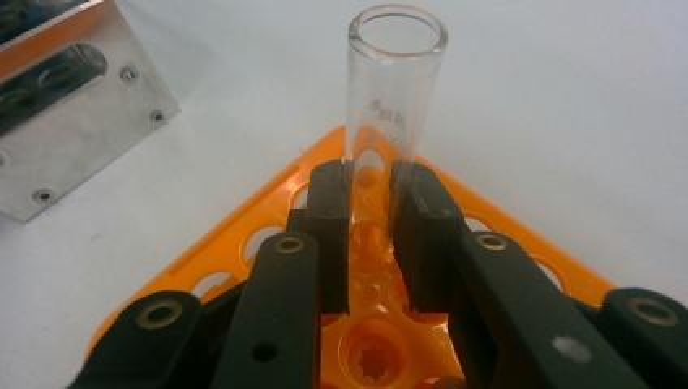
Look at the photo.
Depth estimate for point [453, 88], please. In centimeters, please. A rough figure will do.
Close to 21 centimeters.
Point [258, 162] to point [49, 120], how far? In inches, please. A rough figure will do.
About 4 inches.
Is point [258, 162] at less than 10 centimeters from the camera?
Nope.
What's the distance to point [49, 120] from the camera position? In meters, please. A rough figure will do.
Somewhere near 0.16 meters.
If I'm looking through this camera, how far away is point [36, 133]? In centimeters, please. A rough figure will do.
The depth is 16 centimeters.
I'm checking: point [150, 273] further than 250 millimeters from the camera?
Nope.
